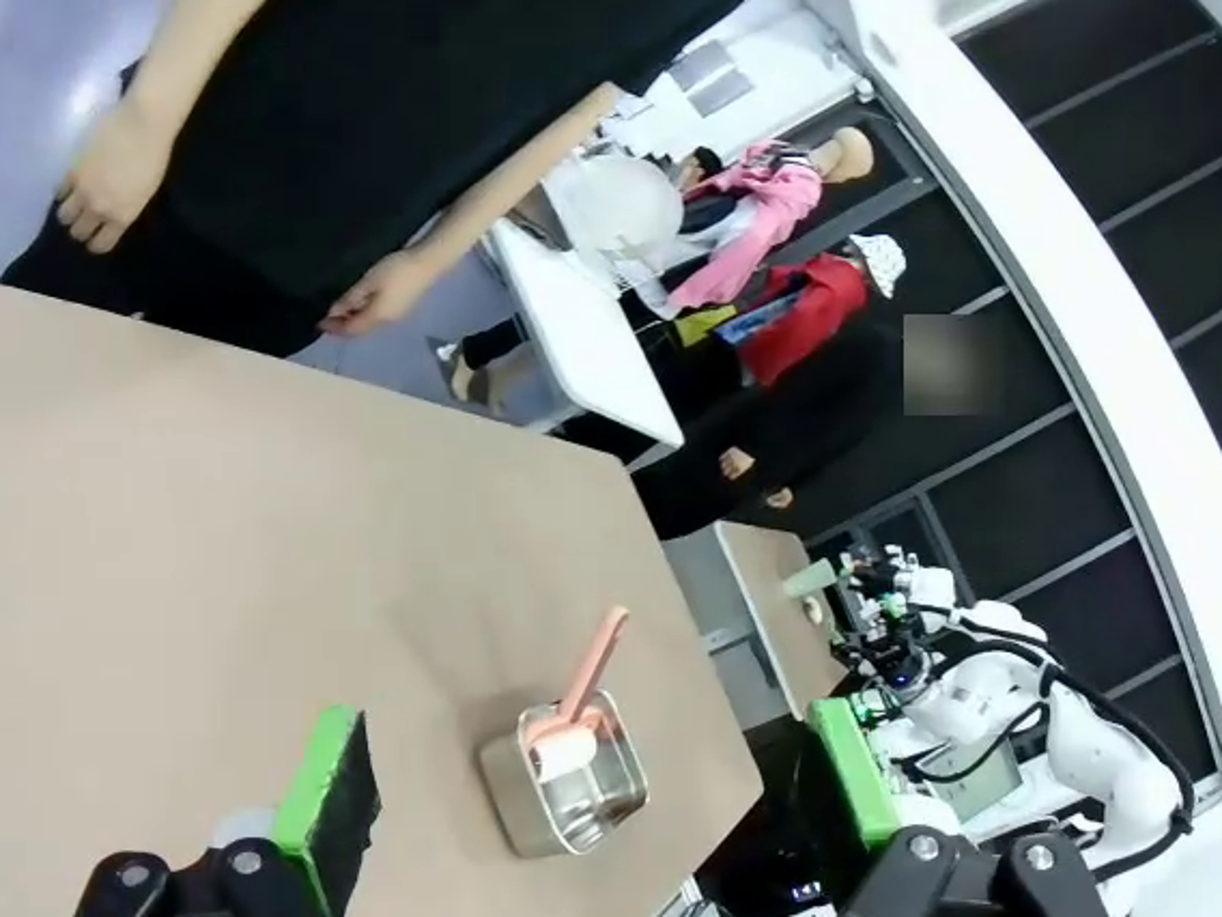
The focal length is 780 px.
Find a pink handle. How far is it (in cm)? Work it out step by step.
Pixel: (605, 642)
Opposite edges: (566, 720), (620, 607)
Apparent size = √((620 − 566)² + (720 − 607)²) = 125 px
True size ≈ 10.7 cm
Depth = focal length × true size / apparent size = 780 × 10.7 / 125 = 66.8 cm
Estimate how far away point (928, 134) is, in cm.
355.4
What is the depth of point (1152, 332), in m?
3.02
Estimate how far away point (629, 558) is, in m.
1.11
